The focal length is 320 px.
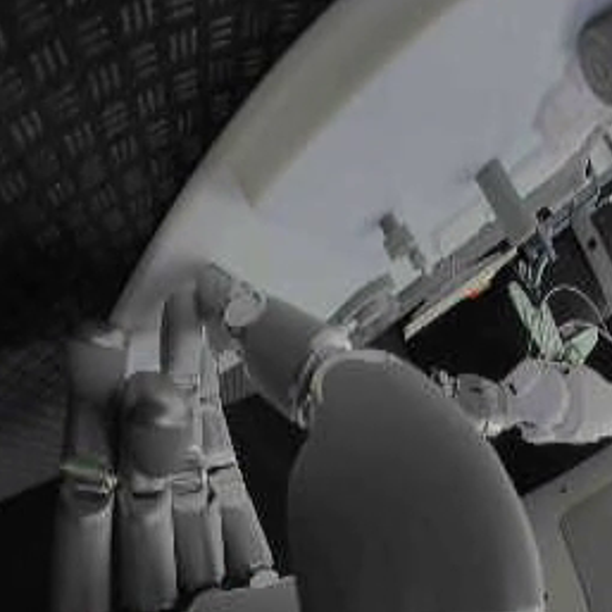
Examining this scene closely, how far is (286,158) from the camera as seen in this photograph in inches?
3.15

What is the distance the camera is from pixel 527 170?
0.248 meters

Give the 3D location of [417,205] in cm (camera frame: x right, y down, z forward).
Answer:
(5.6, -4.2, 15.9)

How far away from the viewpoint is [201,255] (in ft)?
0.364

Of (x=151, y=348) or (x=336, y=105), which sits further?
(x=151, y=348)

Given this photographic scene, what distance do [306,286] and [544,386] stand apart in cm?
45.3

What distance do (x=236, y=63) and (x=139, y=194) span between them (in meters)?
0.039

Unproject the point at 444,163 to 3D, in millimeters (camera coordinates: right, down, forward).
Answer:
(59, -51, 130)

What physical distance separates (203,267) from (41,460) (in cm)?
15.6

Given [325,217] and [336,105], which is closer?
[336,105]

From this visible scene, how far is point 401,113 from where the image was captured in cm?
8.6

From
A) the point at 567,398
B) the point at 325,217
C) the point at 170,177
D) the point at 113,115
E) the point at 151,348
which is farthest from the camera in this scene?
the point at 567,398

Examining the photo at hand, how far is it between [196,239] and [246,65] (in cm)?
4.7

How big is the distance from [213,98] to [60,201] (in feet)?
0.143

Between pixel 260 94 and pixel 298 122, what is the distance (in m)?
0.012

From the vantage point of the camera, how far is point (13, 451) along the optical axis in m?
0.118

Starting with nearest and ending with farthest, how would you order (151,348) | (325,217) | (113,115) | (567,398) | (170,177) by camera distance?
(113,115) → (170,177) → (325,217) → (151,348) → (567,398)

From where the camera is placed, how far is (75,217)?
0.073 m

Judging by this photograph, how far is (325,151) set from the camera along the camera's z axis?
83mm

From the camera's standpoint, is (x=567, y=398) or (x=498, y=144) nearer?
(x=498, y=144)

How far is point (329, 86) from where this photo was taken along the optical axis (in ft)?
0.241

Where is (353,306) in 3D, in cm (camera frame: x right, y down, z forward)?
(4.2, -0.1, 28.7)

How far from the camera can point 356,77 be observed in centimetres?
7.1
